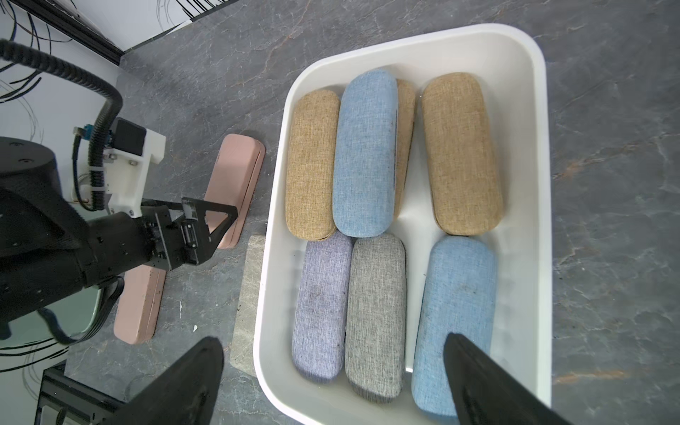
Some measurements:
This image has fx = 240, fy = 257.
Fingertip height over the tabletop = 0.195 m
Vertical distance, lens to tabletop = 0.291 m
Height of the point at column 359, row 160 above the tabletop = 0.082 m
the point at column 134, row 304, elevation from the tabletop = 0.030 m
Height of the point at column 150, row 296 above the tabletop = 0.022 m
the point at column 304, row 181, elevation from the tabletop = 0.071 m
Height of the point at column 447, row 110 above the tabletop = 0.042 m
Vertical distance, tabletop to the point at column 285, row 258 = 0.047 m
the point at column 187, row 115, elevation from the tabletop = 0.000 m
